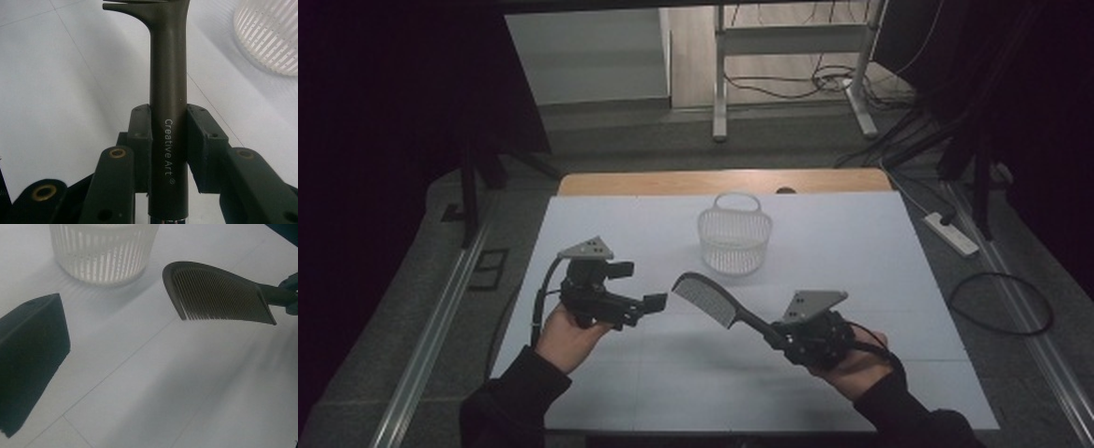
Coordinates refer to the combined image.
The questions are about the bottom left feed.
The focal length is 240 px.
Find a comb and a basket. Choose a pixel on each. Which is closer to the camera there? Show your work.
Comb: at (219, 294), depth ≈ 17.2 cm
Basket: at (103, 234), depth ≈ 23.2 cm
Compare the depths: 17.2 < 23.2
Answer: comb
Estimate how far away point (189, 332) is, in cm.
30.7
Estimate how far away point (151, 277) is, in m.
0.340
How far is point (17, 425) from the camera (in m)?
0.064
